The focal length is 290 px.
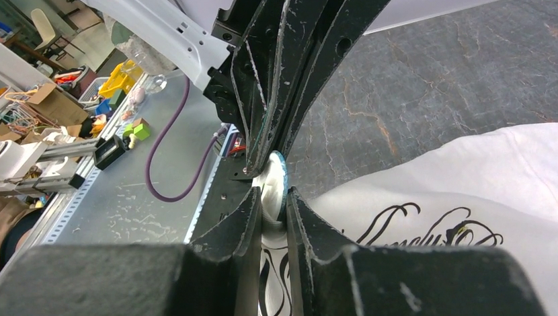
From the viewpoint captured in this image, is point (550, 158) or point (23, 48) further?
point (23, 48)

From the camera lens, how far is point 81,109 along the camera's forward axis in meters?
2.718

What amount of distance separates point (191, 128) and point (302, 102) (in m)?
0.505

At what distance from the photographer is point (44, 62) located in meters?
3.929

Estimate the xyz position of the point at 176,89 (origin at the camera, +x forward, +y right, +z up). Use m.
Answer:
(0.754, -0.267, 0.179)

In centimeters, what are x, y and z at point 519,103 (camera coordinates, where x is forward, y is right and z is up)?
(35.1, 29.1, 6.6)

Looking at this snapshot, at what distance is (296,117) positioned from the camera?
0.154 metres

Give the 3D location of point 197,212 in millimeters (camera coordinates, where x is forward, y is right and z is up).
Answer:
(461, -129, -87)

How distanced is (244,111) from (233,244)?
0.116 metres

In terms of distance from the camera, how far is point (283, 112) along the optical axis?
150 mm

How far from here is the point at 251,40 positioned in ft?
0.563

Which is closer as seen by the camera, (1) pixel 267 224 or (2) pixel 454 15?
(1) pixel 267 224

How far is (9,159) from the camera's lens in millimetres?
756

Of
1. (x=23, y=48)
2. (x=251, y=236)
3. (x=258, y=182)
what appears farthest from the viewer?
(x=23, y=48)

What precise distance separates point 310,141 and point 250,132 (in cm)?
29.0

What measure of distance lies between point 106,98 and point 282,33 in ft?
9.852

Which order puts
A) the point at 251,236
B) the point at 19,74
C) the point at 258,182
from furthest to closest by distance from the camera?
the point at 19,74
the point at 258,182
the point at 251,236

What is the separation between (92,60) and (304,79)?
15.909 feet

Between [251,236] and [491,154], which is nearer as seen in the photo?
[251,236]

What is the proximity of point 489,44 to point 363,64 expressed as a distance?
0.183 m

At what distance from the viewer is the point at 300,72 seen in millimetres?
148

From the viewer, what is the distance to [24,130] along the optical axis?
8.598ft

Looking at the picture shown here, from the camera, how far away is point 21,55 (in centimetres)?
388.3
